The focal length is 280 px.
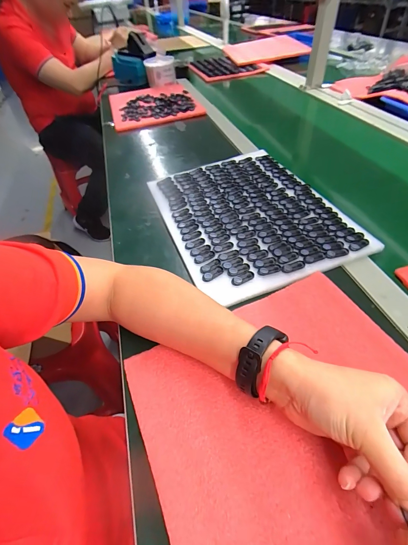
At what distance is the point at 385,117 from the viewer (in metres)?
0.67

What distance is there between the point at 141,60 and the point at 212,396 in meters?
1.05

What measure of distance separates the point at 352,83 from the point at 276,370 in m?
0.97

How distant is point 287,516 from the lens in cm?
20.5

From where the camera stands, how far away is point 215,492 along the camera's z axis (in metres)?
0.22

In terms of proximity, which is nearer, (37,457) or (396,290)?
(37,457)

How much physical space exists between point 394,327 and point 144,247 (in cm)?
34.1

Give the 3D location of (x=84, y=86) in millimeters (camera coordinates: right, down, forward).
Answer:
(-481, -748, 1140)

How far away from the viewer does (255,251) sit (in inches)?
15.40

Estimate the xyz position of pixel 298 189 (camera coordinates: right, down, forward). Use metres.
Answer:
(0.162, -0.142, 0.481)

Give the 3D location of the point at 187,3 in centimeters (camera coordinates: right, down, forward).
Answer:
(-11.1, -180.2, 189.7)

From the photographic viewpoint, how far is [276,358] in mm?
220

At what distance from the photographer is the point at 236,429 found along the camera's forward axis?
247 millimetres

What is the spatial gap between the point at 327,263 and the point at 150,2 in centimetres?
266.8

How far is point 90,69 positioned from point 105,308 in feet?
3.64

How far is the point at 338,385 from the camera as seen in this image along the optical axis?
19.8cm

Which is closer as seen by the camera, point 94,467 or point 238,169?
point 94,467

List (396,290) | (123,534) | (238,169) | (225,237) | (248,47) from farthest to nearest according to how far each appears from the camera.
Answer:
(248,47) → (238,169) → (225,237) → (396,290) → (123,534)

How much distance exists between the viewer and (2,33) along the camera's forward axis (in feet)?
3.04

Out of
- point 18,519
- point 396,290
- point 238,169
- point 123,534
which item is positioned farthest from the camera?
point 238,169

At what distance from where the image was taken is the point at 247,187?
50.4 centimetres

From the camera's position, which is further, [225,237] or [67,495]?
[225,237]

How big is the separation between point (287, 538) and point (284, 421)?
0.08m
